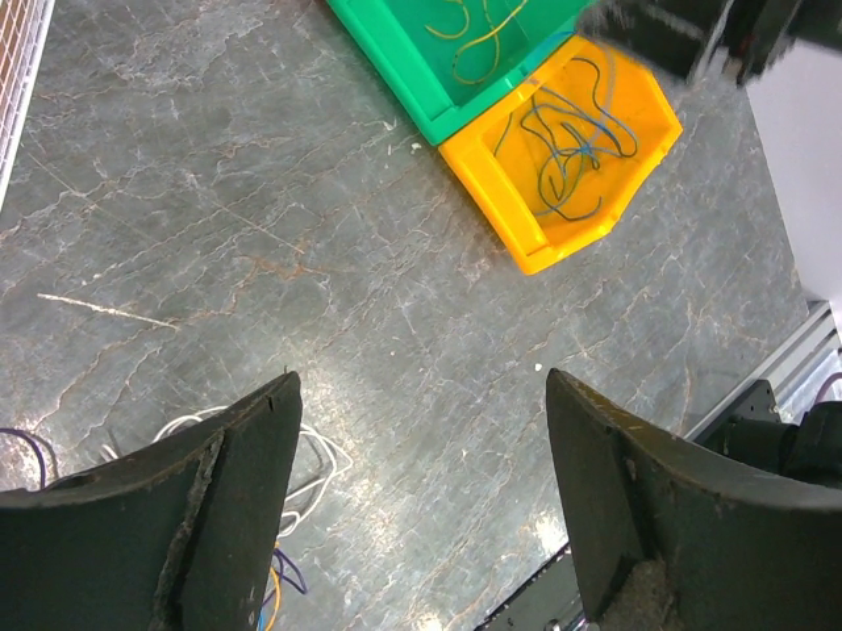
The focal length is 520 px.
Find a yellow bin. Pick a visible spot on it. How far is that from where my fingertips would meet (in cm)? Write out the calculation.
Where the fingertips would meet: at (421, 384), depth ≈ 14.9 cm
Yellow bin: at (612, 84), depth ≈ 42.6 cm
Ahead = object depth − fingertip depth = 42.6 − 14.9 = 27.7 cm
Right of the fingertips ≈ 15.5 cm
Down from the fingertips ≈ -21.3 cm
Distance = √(ahead² + right² + down²) = √(27.7² + 15.5² + (-21.3)²) = 38.2 cm
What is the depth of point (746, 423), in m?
0.540
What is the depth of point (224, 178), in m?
0.315
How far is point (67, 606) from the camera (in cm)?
5.7
